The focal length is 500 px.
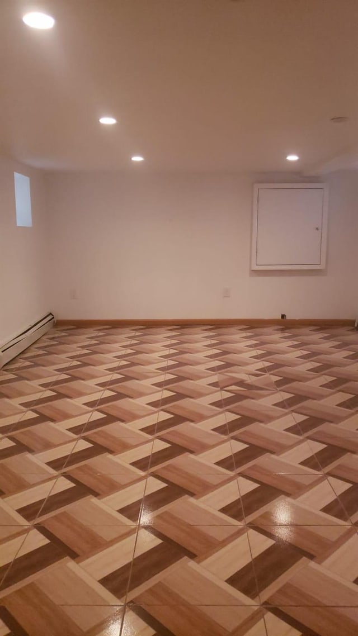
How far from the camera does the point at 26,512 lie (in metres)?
2.38

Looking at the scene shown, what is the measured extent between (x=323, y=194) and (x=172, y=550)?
570cm

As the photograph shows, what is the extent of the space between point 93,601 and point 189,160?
4.62 metres

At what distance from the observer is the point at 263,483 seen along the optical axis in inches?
105

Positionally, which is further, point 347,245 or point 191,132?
point 347,245

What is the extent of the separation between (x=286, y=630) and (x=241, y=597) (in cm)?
20

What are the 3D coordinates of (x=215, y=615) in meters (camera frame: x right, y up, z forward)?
(0.13, -1.05, 1.77)

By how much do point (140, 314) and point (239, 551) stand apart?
5.13 metres

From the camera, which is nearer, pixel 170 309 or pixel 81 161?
pixel 81 161

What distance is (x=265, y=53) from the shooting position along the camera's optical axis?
2299 millimetres

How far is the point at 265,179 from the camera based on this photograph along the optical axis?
6777 millimetres

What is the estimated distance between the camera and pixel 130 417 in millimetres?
3578

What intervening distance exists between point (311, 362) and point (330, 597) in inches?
132

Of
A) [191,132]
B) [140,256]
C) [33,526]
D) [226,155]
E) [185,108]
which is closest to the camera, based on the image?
[33,526]

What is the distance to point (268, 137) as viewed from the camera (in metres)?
4.23

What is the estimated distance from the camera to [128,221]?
6.84m

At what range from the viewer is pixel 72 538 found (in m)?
2.19

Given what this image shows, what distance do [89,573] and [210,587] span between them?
0.48 metres

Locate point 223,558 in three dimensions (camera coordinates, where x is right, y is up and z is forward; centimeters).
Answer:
(18, -99, 206)

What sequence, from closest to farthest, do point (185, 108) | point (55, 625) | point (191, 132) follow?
point (55, 625) < point (185, 108) < point (191, 132)

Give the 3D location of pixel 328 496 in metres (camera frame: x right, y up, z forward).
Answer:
(0.76, -0.90, 2.54)

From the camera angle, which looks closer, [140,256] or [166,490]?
[166,490]

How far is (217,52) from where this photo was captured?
7.46ft
